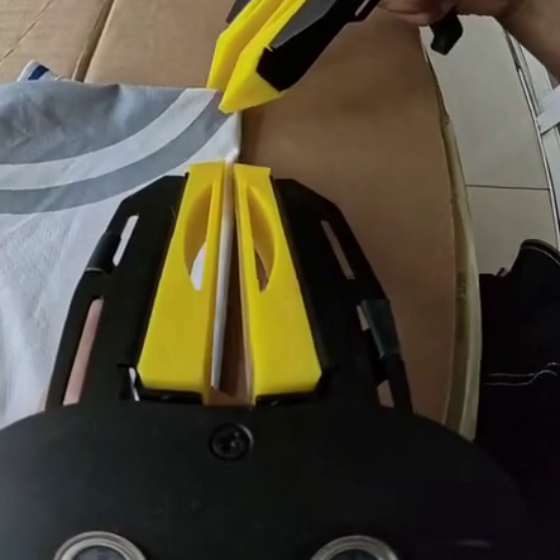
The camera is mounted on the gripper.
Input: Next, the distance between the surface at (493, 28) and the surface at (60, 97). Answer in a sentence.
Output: Taking depth into account, the surface at (493, 28) and the surface at (60, 97) are 60.4 inches apart.
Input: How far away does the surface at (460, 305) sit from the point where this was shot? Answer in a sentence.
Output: The image puts the surface at (460, 305) at a depth of 8.6 inches.
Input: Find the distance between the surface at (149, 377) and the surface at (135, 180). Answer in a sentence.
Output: A straight line from the surface at (149, 377) to the surface at (135, 180) would be 5.6 inches long.
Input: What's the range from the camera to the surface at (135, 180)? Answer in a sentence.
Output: From where the picture was taken, the surface at (135, 180) is about 7.0 inches away.
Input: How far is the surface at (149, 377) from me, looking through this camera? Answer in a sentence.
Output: The camera is separated from the surface at (149, 377) by 2.7 inches.
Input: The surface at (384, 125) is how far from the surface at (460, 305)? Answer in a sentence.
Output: The distance from the surface at (460, 305) to the surface at (384, 125) is 4.8 inches.
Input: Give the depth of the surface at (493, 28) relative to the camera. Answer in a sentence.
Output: The camera is separated from the surface at (493, 28) by 40.1 inches.
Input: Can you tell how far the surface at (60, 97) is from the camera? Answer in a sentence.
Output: Measured from the camera, the surface at (60, 97) is 6.2 inches away.
